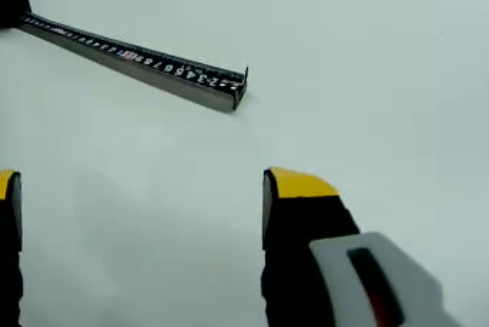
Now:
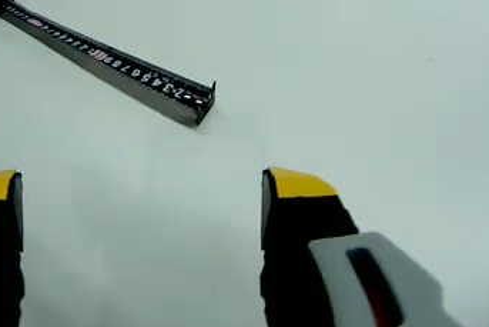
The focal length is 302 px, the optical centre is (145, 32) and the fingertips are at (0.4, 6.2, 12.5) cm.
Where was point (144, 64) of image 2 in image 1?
[176, 59]
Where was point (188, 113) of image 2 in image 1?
[225, 99]
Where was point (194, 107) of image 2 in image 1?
[231, 93]
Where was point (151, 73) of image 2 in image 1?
[184, 67]
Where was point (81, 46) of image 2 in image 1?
[110, 49]
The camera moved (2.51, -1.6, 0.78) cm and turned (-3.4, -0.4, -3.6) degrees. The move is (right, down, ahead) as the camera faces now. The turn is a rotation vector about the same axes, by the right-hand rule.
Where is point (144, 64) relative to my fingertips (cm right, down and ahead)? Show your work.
Same point in image 1: (176, 59)
Lens distortion: small
Corrected for the turn = (176, 59) rotated by (3.4, 0.4, 3.6) degrees = (177, 43)
Parallax in x = 177 - 144 = 33 px
Pixels from centre = 177 - 145 = 32 px
Depth = (focal length * move right - pixels from centre * move ahead) / parallax = (302 * 2.51 - 32 * 0.78) / 33 = (758.02 - 24.96) / 33 = 733.06 / 33 = 22.2 cm
Right of the camera = (x - centre x) * depth / focal length = (144 - 145) * 22.2 / 302 = -0.1 cm
Down from the camera = (y - centre y) * depth / focal length = (64 - 32) * 22.2 / 302 = 2.4 cm
From the fingertips = (right, down, depth) - fingertips = (-0.1, 2.4, 22.2) - (0.4, 6.2, 12.5) = (-0.5, -3.8, 9.7) cm
Between the fingers? no
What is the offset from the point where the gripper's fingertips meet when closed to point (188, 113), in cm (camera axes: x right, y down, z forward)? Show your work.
Same point in image 1: (225, 99)
Lens distortion: too large to triangulate
Depth by eye: about 20.9 cm
Right of the camera: about 3.1 cm
Down from the camera: about 5.8 cm
From the fingertips = (right, down, depth) - fingertips = (3.1, 5.8, 20.9) - (0.4, 6.2, 12.5) = (2.7, -0.4, 8.4) cm
Between the fingers? no
